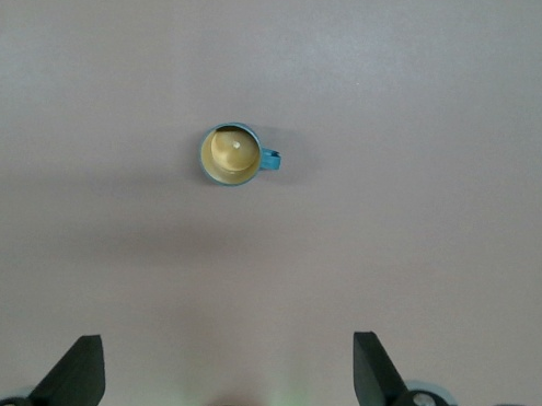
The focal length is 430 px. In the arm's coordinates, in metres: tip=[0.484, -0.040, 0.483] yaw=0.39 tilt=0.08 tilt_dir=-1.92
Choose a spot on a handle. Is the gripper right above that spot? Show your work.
Handle: at (269, 157)
Spot straight below the gripper: (264, 169)
Error right in the image ≈ 0.008 m
Error up in the image ≈ 0.026 m
Image right, in the arm's axes = (cos(yaw), sin(yaw)) = (cos(0.39), sin(0.39)) = (0.925, 0.380)
Image up, in the arm's axes = (-sin(yaw), cos(yaw)) = (-0.380, 0.925)
Move = error right × image right + error up × image up = 0.008 × (0.925, 0.380) + 0.026 × (-0.380, 0.925) = (-0.002, 0.027) m
Goal = tip + move = (0.484, -0.040) + (-0.002, 0.027) = (0.482, -0.013) m
Length of the move = √((-0.002)² + 0.027²) = 0.027 m
Lined up (within 0.02 m)? 0.027 ≥ 0.02, so no
